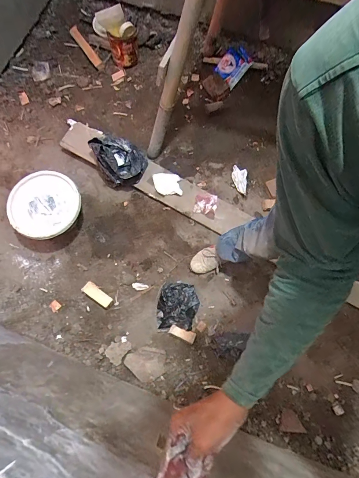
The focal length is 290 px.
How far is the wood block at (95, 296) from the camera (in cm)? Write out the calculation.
Edge pixels: (84, 285), (110, 305)
Physical span ~ 14.5 cm
Span in pixels = sqrt((110 - 84)**2 + (305 - 285)**2) = 33 px
Depth = focal length * physical span / span in pixels = 290 * 14.5 / 33 = 127.4 cm
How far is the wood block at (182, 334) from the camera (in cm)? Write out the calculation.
Edge pixels: (170, 327), (194, 339)
Physical span ~ 11.6 cm
Span in pixels = sqrt((194 - 170)**2 + (339 - 327)**2) = 27 px
Depth = focal length * physical span / span in pixels = 290 * 11.6 / 27 = 124.6 cm
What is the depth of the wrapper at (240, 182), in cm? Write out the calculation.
Edge pixels: (244, 168), (243, 195)
Physical span ~ 13.2 cm
Span in pixels = sqrt((244 - 243)**2 + (195 - 168)**2) = 27 px
Depth = focal length * physical span / span in pixels = 290 * 13.2 / 27 = 141.8 cm
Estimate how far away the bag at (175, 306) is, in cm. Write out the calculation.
Edge pixels: (179, 281), (180, 328)
Physical span ~ 20.4 cm
Span in pixels = sqrt((180 - 179)**2 + (328 - 281)**2) = 47 px
Depth = focal length * physical span / span in pixels = 290 * 20.4 / 47 = 125.9 cm
